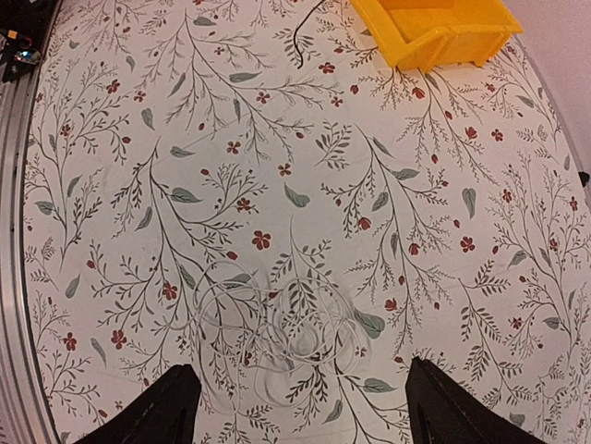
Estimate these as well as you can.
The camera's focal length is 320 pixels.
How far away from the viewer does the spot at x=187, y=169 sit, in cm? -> 28.6 centimeters
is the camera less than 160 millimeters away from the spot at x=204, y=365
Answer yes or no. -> No
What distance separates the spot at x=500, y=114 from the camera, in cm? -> 31.6 centimeters
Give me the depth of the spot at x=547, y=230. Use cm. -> 28.8 centimeters
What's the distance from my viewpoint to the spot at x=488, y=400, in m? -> 0.248 meters
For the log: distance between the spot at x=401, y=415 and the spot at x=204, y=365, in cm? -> 18.8 centimeters
